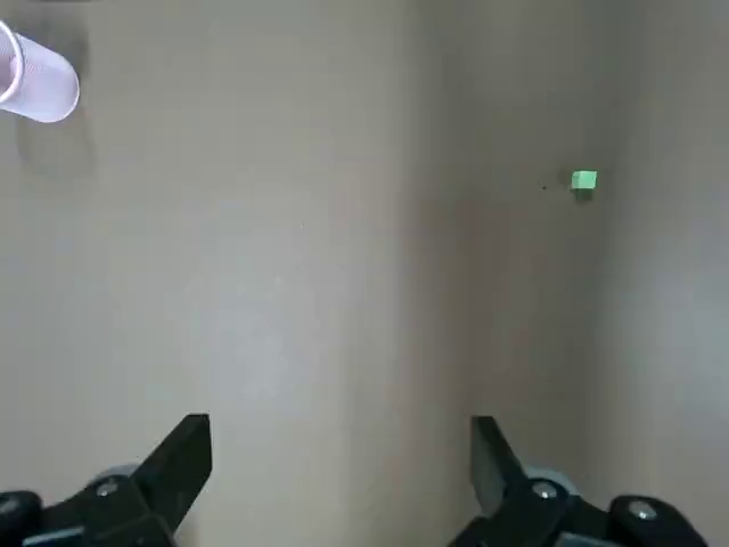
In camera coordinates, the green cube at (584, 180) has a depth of 53.4 centimeters.
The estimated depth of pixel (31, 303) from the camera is 57.4 centimeters.
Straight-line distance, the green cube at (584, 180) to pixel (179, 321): 54.1 centimeters.
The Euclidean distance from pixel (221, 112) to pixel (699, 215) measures 61.1 centimeters.
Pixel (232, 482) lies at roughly 60.9 centimeters from the camera.
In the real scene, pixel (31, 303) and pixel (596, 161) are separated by 74.7 centimeters, point to point.
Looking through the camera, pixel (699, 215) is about 55.2 centimeters away.
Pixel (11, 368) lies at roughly 58.6 centimeters from the camera.
